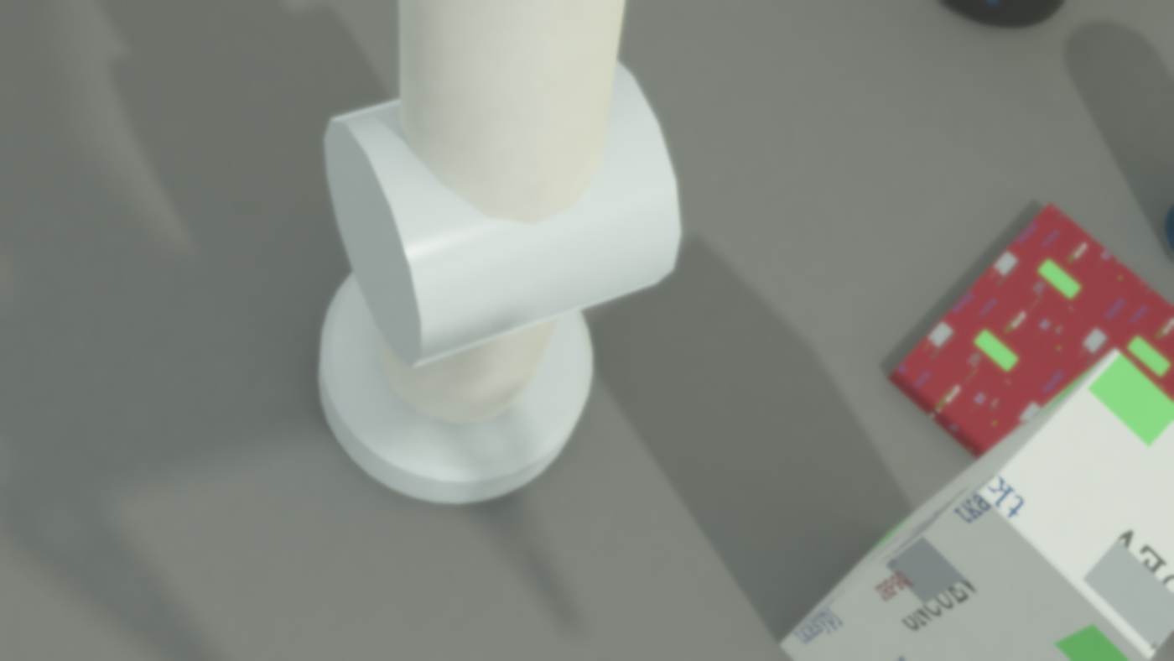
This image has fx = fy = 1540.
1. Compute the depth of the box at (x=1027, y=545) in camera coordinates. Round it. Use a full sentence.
The camera's distance to the box at (x=1027, y=545) comes out to 0.45 m.
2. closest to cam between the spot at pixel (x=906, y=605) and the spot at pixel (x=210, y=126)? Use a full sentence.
The spot at pixel (x=906, y=605) and the spot at pixel (x=210, y=126) differ in depth, and the closer of them is the spot at pixel (x=906, y=605).
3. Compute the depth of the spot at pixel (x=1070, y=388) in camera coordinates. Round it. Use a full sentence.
Looking through the camera, the spot at pixel (x=1070, y=388) is about 0.50 m away.
